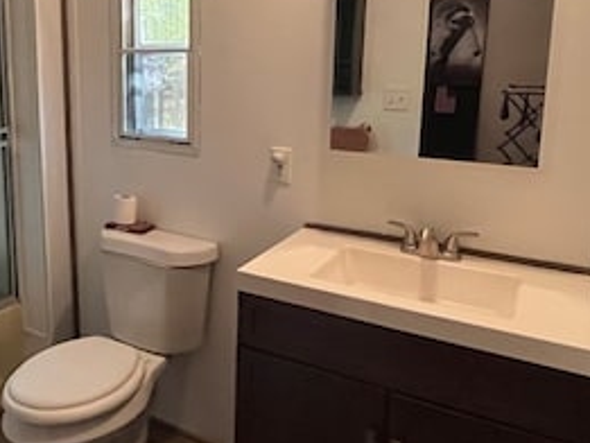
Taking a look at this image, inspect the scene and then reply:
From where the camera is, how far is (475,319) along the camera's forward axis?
1413 mm

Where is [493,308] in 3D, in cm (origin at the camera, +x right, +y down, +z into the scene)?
(47, 20, 174)

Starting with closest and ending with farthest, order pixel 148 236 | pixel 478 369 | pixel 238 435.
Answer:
1. pixel 478 369
2. pixel 238 435
3. pixel 148 236

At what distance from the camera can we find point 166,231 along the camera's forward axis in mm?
2176

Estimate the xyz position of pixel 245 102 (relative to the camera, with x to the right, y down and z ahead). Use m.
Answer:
(-0.17, -0.39, 1.96)

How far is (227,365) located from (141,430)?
0.36 m

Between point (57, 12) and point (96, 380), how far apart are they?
1.31 m

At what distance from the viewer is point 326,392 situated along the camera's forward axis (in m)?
1.56

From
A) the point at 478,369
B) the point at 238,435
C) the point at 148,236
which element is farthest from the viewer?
the point at 148,236

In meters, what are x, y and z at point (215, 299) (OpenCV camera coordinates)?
(-0.30, 0.26, 2.17)

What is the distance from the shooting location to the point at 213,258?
82.2 inches

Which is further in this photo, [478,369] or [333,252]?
[333,252]

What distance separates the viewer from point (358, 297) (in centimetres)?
147

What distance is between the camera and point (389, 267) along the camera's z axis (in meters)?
1.80

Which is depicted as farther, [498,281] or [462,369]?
[498,281]

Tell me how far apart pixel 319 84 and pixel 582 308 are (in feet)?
2.83

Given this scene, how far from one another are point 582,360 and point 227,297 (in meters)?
1.13

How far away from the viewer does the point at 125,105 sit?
2.15 meters

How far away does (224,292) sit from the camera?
2.16 meters

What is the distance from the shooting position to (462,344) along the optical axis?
141cm

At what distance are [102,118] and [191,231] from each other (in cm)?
55

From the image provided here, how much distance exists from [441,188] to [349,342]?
56 cm

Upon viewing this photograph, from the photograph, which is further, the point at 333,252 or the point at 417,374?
the point at 333,252
